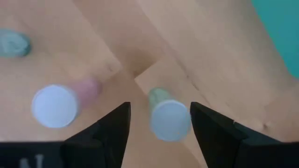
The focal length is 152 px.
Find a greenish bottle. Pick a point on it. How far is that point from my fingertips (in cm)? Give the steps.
Where the fingertips would meet: pixel (164, 110), depth: about 10.9 cm
Greenish bottle: pixel (169, 121), depth: about 9.0 cm
Ahead = object depth - fingertip depth = 9.0 - 10.9 = -1.9 cm
Right of the fingertips: about 0.1 cm
Down from the fingertips: about 0.3 cm
Straight-line distance = sqrt(ahead^2 + right^2 + down^2) = sqrt((-1.9)^2 + 0.1^2 + 0.3^2) = 1.9 cm
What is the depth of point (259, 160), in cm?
5.2
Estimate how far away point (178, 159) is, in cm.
16.0
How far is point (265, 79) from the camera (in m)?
0.15
